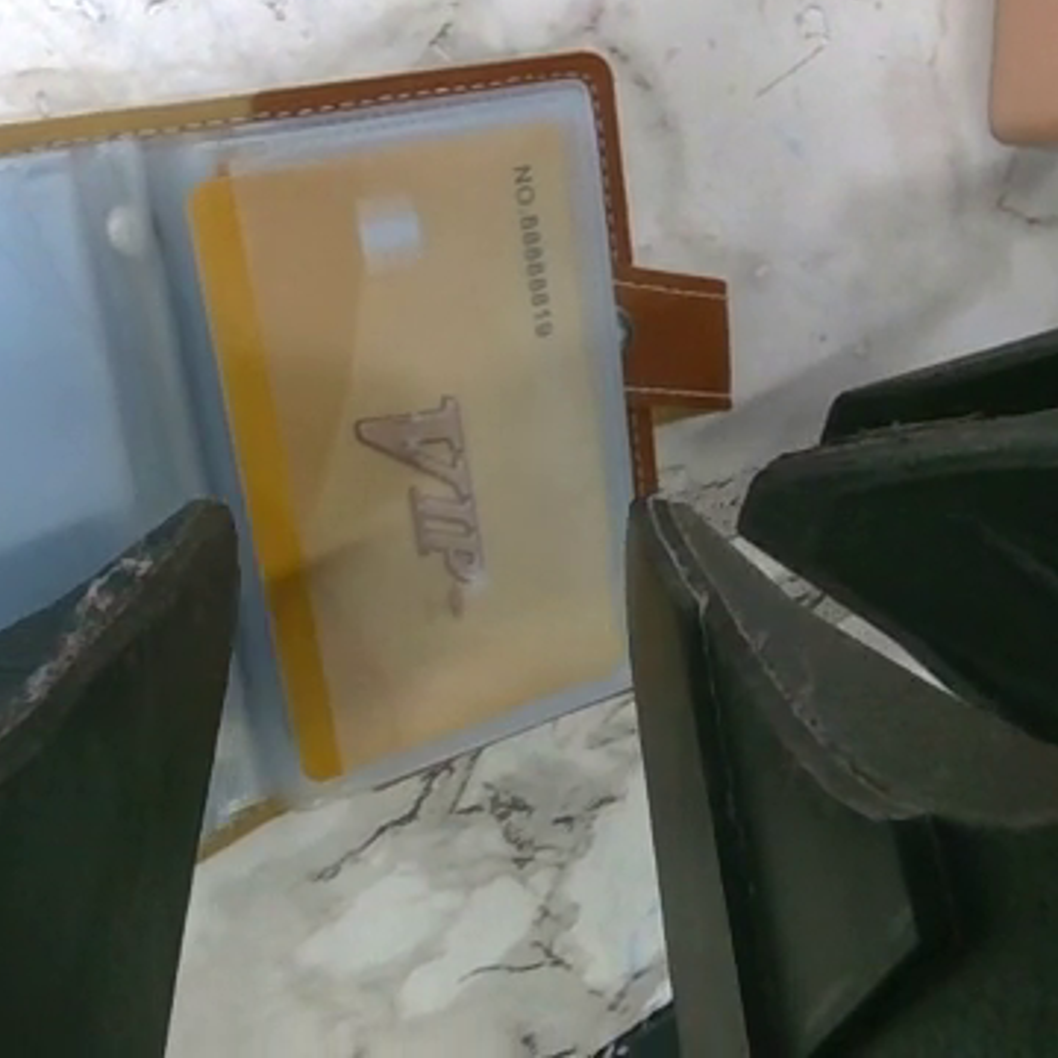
What is the real-world size of the gold card at its longest?
=> roughly 8.7 cm
How far away does the gold card sit from the point where this was shot?
=> roughly 17.2 cm
